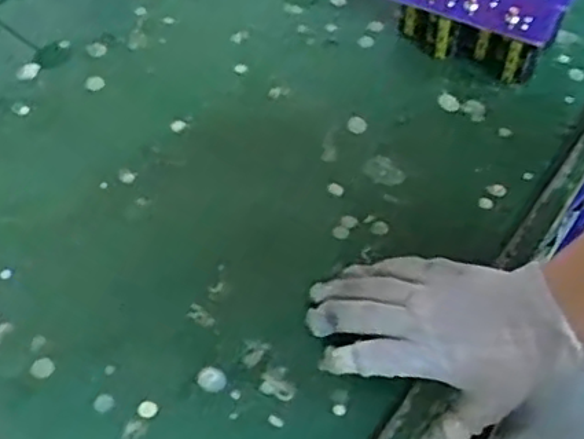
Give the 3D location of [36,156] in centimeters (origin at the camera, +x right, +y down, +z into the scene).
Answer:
(-20.5, -5.1, 63.7)

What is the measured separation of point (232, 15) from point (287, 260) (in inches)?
11.03

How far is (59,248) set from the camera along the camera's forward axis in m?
0.59

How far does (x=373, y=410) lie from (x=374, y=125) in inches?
9.88

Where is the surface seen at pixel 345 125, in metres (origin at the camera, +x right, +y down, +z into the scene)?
(0.044, -0.077, 0.654)

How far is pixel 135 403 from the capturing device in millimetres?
516

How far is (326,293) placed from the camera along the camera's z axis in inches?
21.83

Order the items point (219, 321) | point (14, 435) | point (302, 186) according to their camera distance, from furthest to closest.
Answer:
point (302, 186) > point (219, 321) > point (14, 435)

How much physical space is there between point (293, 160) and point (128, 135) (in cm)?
13.7

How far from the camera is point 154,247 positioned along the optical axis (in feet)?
1.91

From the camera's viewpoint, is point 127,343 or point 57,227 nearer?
point 127,343

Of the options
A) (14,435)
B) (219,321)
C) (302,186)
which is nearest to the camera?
(14,435)

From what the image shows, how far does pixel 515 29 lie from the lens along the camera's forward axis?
0.66 metres

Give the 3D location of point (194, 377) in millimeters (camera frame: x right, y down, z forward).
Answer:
(-64, 104, 527)

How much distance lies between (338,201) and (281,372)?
0.15 m

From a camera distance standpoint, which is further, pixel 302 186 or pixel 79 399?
pixel 302 186

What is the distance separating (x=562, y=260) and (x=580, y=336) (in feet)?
0.15

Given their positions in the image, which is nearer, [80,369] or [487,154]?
[80,369]

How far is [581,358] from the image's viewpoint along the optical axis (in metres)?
0.50

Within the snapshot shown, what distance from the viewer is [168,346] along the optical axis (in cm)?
53.8

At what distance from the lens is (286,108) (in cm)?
67.0

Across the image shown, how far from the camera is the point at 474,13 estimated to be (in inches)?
26.40

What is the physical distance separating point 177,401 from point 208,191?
0.536 ft
